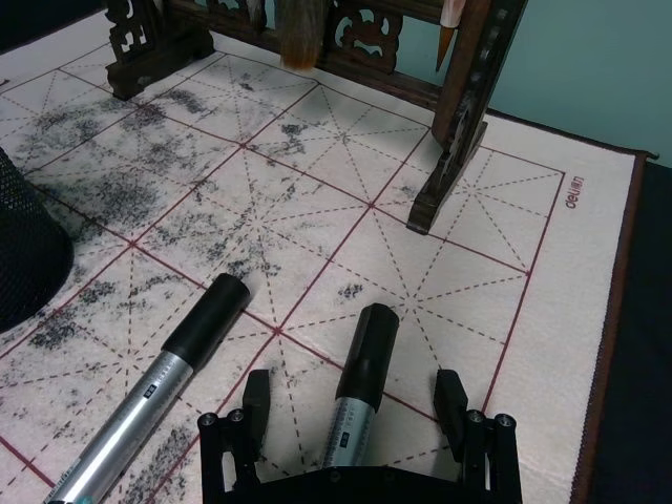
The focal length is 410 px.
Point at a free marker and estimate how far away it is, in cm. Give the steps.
Position in the image: (173, 383)
Endpoints: (135, 384), (168, 409)
Size in pixels = √((168 − 135)² + (409 − 384)²) = 41 px
True size ≈ 1.7 cm
Depth = focal length × true size / size in pixels = 410 × 1.7 / 41 = 17.0 cm
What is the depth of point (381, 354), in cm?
18.0
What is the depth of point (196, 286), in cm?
21.7
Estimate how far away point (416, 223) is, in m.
0.24
